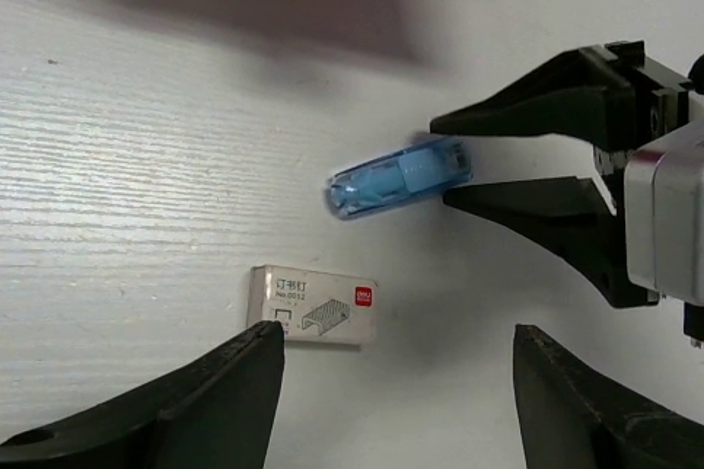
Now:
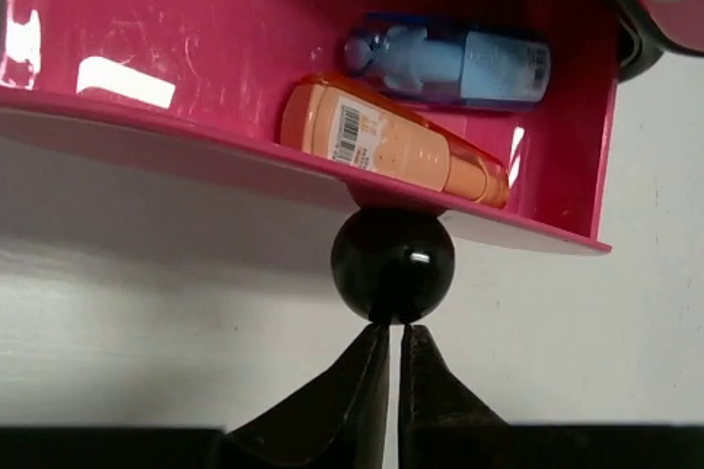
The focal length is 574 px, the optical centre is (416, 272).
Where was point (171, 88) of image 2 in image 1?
out of view
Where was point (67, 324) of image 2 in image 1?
[208, 67]
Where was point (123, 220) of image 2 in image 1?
out of view
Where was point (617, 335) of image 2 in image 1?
hidden
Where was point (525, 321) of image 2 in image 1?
hidden
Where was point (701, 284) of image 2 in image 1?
out of view
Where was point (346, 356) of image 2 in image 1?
on the gripper
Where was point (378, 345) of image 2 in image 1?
on the gripper
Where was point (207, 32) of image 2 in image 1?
out of view
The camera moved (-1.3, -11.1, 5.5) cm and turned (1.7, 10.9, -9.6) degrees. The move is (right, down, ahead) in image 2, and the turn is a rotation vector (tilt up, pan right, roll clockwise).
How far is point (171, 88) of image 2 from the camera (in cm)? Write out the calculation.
Same point in image 1: out of view, so can't triangulate
Estimated depth ≈ 13.6 cm
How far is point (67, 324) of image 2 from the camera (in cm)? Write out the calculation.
Same point in image 1: (208, 67)
Lens distortion: small
Without the rotation = (208, 67) rotated by (-1.7, -10.9, 9.6) degrees = (118, 25)
Shift in y = 25 - 324 = -299 px
Pixels from centre = 25 - 272 = -247 px
Depth = (focal length × move down - pixels from centre × move ahead) / shift = (574 × (-11.1) - (-247) × 5.5) / (-299) = (-6371.4 - (-1358.5)) / (-299) = -5012.9 / (-299) = 16.8 cm
